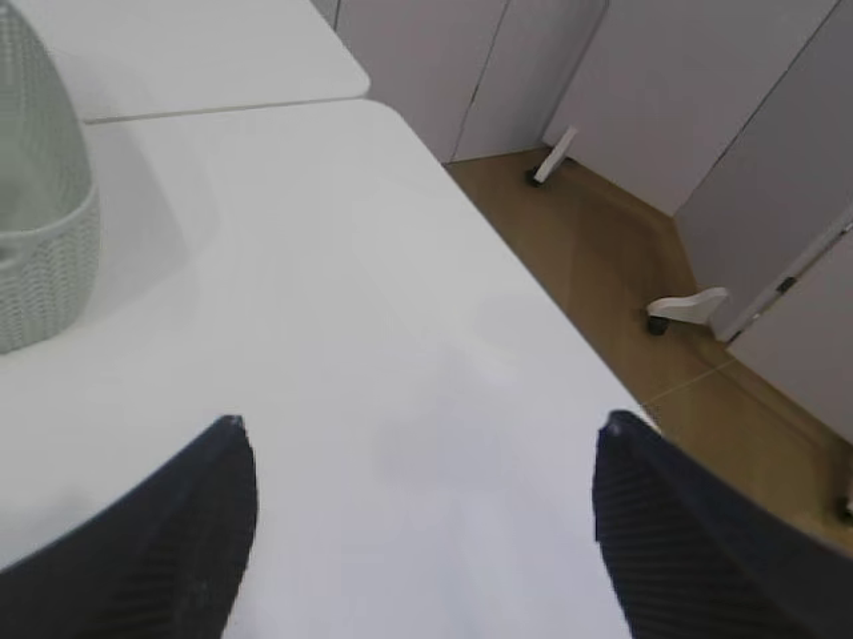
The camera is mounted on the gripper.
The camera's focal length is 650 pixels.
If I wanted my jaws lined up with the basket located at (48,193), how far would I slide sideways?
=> Left: 220 mm
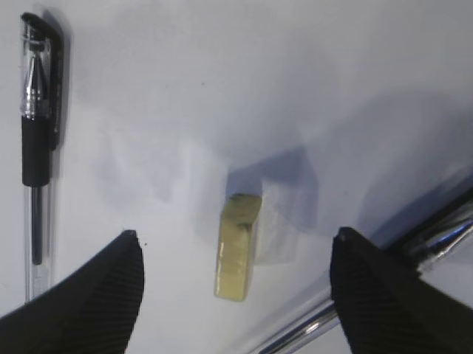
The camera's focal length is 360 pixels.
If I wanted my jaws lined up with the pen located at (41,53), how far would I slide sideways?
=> Left: 70 mm
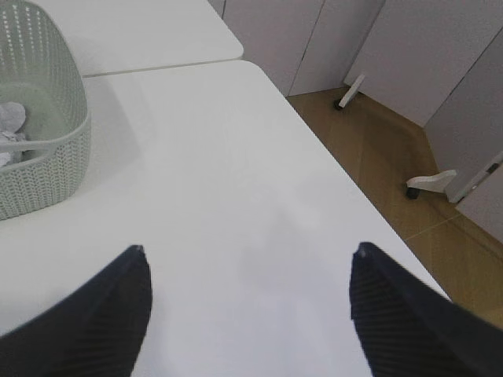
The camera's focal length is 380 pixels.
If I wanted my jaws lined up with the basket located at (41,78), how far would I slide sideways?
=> Left: 225 mm
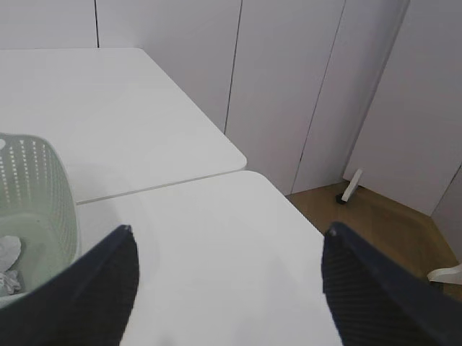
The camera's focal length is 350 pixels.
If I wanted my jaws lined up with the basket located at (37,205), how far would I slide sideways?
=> Left: 206 mm
